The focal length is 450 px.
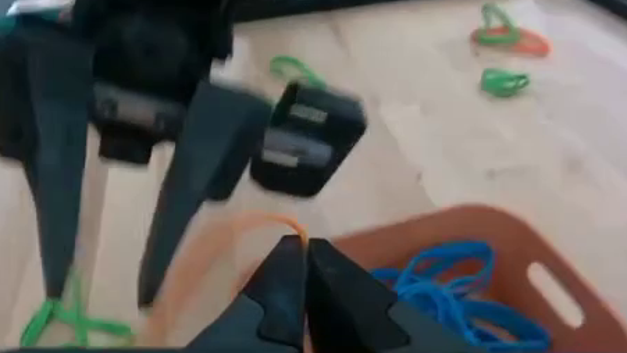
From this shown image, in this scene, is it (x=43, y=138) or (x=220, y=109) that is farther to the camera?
(x=220, y=109)

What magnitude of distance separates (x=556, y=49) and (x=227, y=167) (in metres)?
0.431

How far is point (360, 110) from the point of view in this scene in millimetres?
188

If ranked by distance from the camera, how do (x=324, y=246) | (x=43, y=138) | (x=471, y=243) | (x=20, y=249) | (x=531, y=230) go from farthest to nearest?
(x=20, y=249) > (x=471, y=243) > (x=531, y=230) > (x=43, y=138) > (x=324, y=246)

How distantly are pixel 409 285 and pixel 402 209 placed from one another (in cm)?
10.6

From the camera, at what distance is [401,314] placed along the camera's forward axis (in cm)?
6.9

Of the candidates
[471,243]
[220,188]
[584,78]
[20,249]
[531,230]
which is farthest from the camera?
[584,78]

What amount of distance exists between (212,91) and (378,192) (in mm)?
198

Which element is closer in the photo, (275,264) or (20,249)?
(275,264)

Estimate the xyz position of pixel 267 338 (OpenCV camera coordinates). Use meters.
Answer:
(-0.006, 0.022, 0.060)

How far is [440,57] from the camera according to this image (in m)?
0.471

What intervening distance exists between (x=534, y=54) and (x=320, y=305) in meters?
0.464

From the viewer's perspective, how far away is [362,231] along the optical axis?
0.229 metres

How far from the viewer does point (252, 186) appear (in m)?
0.336

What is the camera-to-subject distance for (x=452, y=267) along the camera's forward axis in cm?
25.1

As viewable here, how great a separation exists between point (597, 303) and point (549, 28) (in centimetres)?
39.7

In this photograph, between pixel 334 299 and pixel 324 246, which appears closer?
pixel 334 299

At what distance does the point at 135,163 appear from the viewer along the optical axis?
0.192 meters

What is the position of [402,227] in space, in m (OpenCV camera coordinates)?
(0.044, 0.026, 0.235)

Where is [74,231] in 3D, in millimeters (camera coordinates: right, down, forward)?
(-66, 15, 118)

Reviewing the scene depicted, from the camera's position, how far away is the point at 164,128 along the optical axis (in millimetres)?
176

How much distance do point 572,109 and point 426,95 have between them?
0.389 feet

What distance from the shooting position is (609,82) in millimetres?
430
